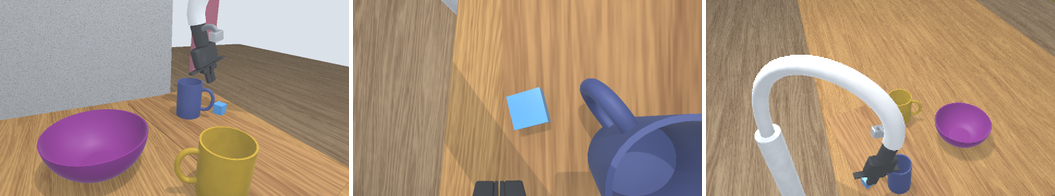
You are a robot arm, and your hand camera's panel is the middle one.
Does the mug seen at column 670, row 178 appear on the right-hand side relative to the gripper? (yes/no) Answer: yes
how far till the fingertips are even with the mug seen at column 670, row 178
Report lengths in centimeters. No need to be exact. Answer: 4
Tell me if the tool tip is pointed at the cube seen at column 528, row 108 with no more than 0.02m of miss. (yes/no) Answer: no
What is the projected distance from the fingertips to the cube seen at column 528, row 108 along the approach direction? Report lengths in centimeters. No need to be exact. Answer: 5
